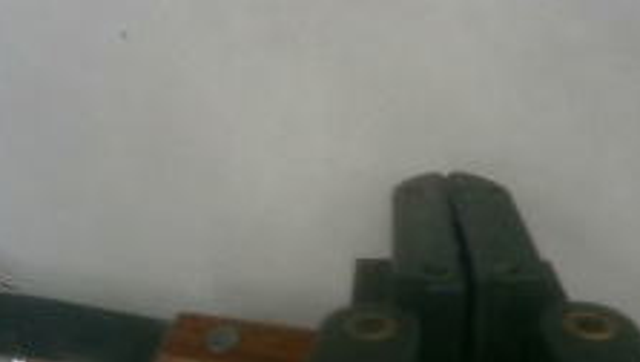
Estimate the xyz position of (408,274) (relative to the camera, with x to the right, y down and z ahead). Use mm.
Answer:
(11, 11, 76)

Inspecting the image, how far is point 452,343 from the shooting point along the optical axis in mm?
74

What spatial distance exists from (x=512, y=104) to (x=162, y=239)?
2.98 inches

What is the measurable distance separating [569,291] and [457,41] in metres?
0.055

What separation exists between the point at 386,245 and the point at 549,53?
0.171ft

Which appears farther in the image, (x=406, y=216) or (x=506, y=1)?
(x=506, y=1)

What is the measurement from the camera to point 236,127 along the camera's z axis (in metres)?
0.131

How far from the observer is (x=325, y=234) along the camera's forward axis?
12.4 centimetres

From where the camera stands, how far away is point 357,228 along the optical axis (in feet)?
0.406

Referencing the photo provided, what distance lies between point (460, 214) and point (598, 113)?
0.053m

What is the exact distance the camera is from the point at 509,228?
0.083m

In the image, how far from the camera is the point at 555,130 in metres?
0.122

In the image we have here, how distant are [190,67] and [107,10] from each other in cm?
2.3

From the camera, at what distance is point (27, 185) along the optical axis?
0.135 meters

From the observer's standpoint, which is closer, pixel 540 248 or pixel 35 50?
pixel 540 248

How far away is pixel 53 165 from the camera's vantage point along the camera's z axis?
13.5cm

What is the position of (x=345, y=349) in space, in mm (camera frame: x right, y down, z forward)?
(3, 18, 67)

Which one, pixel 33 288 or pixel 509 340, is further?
pixel 33 288

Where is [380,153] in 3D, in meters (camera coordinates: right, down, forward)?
(0.013, -0.006, 0.126)

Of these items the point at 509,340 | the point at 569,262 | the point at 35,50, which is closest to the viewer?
the point at 509,340

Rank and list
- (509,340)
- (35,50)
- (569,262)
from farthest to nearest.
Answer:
(35,50), (569,262), (509,340)

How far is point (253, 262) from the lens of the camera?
125 mm
